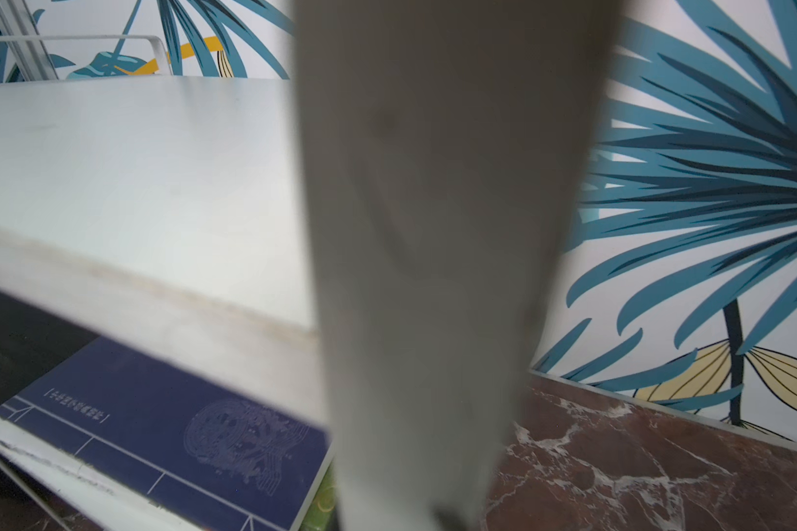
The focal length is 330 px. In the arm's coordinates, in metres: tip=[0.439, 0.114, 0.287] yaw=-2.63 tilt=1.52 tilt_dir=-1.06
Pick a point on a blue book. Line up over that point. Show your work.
Blue book: pixel (212, 454)
Where the gripper would land: below the image
Offset right in the image: about -0.090 m
Offset up in the image: about 0.042 m
Image right, in the arm's axes = (cos(yaw), sin(yaw)) = (cos(-2.63), sin(-2.63)) = (-0.872, -0.490)
Image up, in the arm's axes = (-sin(yaw), cos(yaw)) = (0.490, -0.872)
Move = offset right * image right + offset up * image up = -0.090 * (-0.872, -0.490) + 0.042 * (0.490, -0.872) = (0.099, 0.007) m
Goal = tip + move = (0.439, 0.114) + (0.099, 0.007) = (0.538, 0.121) m
Distance to move = sqrt(0.099^2 + 0.007^2) = 0.099 m
Already lined up (within 0.02 m)? 0.099 >= 0.02, so no
